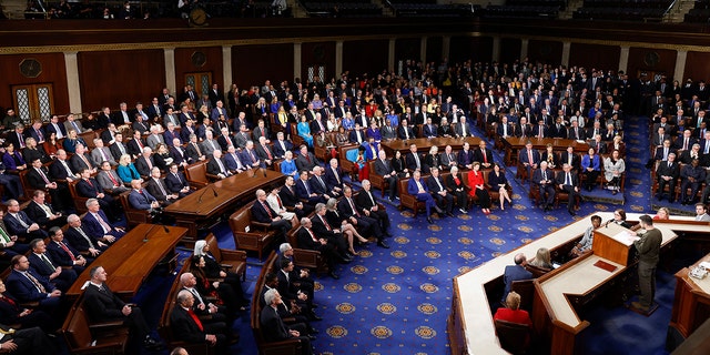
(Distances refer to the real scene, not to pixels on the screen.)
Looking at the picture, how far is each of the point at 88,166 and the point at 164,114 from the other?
457 cm

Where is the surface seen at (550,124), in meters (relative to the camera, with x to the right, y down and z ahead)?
(5.62, -1.51, 17.16)

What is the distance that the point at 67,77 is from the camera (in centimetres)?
1606

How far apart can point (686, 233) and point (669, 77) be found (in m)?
14.8

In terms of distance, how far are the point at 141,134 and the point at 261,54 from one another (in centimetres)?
749

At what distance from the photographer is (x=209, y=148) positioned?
1392cm

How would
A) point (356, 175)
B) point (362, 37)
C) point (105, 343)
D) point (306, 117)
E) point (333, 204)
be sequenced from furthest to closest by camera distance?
point (362, 37) → point (306, 117) → point (356, 175) → point (333, 204) → point (105, 343)

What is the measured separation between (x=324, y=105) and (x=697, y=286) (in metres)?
12.7

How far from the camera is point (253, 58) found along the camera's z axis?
21016mm

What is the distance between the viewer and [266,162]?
1401cm

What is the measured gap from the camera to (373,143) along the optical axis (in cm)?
1488

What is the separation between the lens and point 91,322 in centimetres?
704

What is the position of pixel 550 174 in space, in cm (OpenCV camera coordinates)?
(435, -6, 1327)

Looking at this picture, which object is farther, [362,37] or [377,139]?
[362,37]

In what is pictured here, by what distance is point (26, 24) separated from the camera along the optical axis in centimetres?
1463

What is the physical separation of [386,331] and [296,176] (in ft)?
19.2

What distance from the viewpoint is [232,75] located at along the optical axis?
67.1 feet

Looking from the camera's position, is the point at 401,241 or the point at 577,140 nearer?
the point at 401,241

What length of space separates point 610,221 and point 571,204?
3168mm

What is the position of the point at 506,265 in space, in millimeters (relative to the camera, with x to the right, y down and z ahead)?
(2092, 1218, 8258)

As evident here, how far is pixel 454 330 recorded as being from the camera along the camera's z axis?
7.61 metres

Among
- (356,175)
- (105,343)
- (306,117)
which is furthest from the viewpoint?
(306,117)

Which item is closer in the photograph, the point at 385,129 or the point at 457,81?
the point at 385,129
